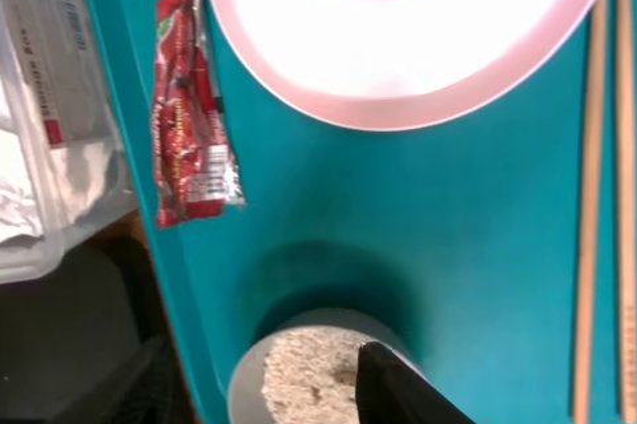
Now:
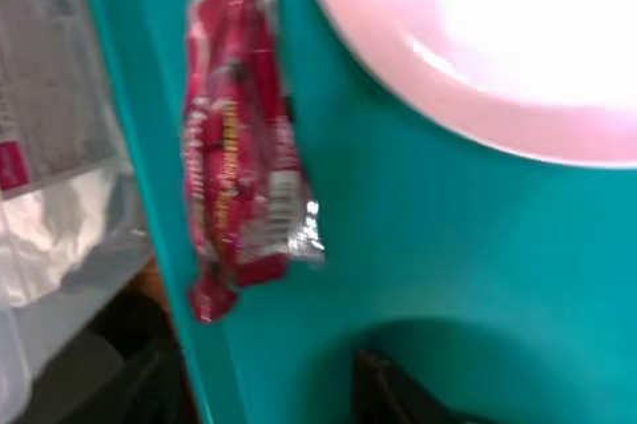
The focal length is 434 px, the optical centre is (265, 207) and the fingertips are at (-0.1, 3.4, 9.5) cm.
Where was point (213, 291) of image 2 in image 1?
[169, 212]
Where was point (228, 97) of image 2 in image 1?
[177, 97]
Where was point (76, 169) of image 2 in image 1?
[88, 139]
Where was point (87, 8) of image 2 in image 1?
[94, 45]
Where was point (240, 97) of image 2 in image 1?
[184, 97]
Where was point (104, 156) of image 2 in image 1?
[104, 134]
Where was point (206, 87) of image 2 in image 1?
[164, 91]
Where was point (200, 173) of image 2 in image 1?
[159, 140]
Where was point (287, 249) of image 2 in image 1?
[222, 196]
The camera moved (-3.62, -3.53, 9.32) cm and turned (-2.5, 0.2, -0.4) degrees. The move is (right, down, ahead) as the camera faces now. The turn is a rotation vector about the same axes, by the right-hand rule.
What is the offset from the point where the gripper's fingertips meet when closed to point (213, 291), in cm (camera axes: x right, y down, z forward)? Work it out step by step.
Match in image 1: (169, 212)
Lens distortion: small
Corrected for the turn = (169, 212) rotated by (2.5, -0.2, 0.4) degrees = (167, 192)
Parallax in y = 192 - 291 = -99 px
Pixels from centre = 192 - 207 = -15 px
Depth = (focal length * move down - pixels from centre * move ahead) / parallax = (434 * (-3.53) - (-15) * 9.32) / (-99) = (-1532.02 - (-139.8)) / (-99) = -1392.22 / (-99) = 14.1 cm
Right of the camera = (x - centre x) * depth / focal length = (213 - 265) * 14.1 / 434 = -1.7 cm
Down from the camera = (y - centre y) * depth / focal length = (291 - 207) * 14.1 / 434 = 2.7 cm
Offset = (right, down, depth) - fingertips = (-1.7, 2.7, 14.1) - (-0.1, 3.4, 9.5) = (-1.6, -0.7, 4.6) cm
Would the fingertips close on that exact spot? no
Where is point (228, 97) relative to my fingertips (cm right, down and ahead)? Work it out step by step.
Match in image 1: (177, 97)
Lens distortion: small
Corrected for the turn = (177, 97) rotated by (2.5, -0.2, 0.4) degrees = (175, 76)
Parallax in x = 175 - 228 = -53 px
Pixels from centre = 175 - 265 = -90 px
Depth = (focal length * move right - pixels from centre * move ahead) / parallax = (434 * (-3.62) - (-90) * 9.32) / (-53) = (-1571.08 - (-838.8)) / (-53) = -732.28 / (-53) = 13.8 cm
Right of the camera = (x - centre x) * depth / focal length = (228 - 265) * 13.8 / 434 = -1.2 cm
Down from the camera = (y - centre y) * depth / focal length = (97 - 207) * 13.8 / 434 = -3.5 cm
Offset = (right, down, depth) - fingertips = (-1.2, -3.5, 13.8) - (-0.1, 3.4, 9.5) = (-1.1, -6.9, 4.3) cm
Would the fingertips close on that exact spot? no
